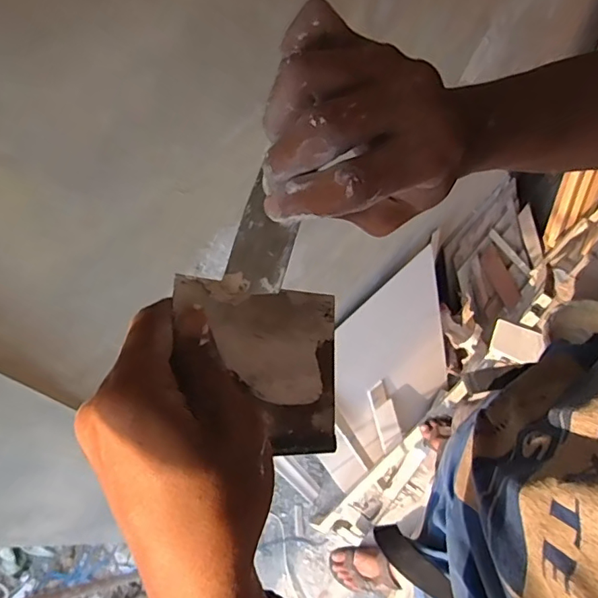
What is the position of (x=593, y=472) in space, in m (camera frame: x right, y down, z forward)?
(0.167, 0.099, 0.283)

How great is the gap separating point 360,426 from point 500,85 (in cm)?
237.1

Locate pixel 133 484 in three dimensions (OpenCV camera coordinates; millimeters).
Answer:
(-66, 74, 198)

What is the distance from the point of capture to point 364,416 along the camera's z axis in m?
2.58

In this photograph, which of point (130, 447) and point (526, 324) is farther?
point (526, 324)

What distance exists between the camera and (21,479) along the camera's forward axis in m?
0.82

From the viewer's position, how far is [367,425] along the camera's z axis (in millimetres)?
2587

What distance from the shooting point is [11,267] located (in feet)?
1.94

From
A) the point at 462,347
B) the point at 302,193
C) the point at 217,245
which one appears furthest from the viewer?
the point at 462,347

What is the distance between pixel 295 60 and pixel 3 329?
0.59 metres

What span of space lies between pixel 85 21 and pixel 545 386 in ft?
1.84

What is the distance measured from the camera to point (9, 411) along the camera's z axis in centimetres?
68.9

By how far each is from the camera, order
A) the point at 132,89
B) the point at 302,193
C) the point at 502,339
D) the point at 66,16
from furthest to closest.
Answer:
the point at 502,339 → the point at 132,89 → the point at 66,16 → the point at 302,193

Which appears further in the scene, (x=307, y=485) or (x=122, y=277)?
(x=307, y=485)

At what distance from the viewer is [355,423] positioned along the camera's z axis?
2549 mm

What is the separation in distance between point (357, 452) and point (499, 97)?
235.8 cm

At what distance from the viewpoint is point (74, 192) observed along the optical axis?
58.6 cm

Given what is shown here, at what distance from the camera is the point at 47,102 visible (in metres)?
0.49

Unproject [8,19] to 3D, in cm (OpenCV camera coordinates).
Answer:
(-24.5, -23.6, 42.0)

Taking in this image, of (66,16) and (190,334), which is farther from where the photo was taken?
(66,16)

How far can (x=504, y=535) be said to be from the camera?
1.115ft

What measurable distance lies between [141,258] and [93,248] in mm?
96

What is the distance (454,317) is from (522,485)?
2.53 metres
